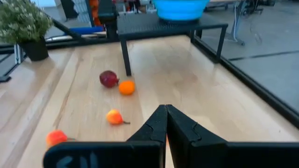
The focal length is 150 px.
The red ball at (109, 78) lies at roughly 41.6 centimetres from the camera.
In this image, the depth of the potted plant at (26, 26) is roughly 48.5 centimetres.
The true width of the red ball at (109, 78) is 4.7 centimetres.
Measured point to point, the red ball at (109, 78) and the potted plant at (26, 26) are 34.5 centimetres apart.
